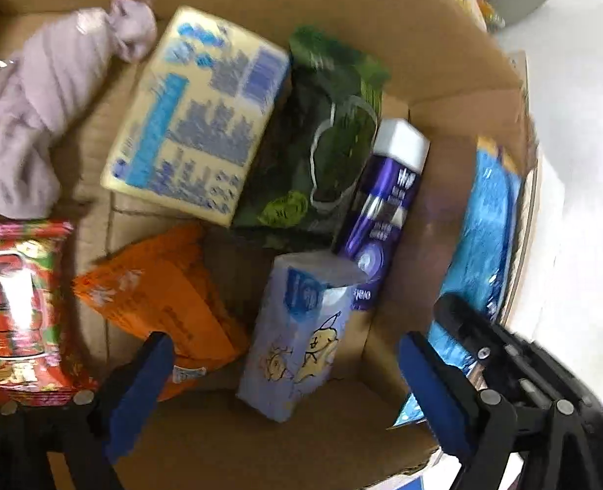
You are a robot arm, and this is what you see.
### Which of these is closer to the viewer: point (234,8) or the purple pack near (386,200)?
point (234,8)

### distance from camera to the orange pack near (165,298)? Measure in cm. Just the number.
12.7

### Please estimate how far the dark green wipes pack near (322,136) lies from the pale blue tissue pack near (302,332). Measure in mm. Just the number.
102

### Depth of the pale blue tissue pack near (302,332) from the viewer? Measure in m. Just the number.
0.160

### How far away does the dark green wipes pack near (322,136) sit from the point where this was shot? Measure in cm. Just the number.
13.6

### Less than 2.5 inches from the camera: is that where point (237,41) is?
nope

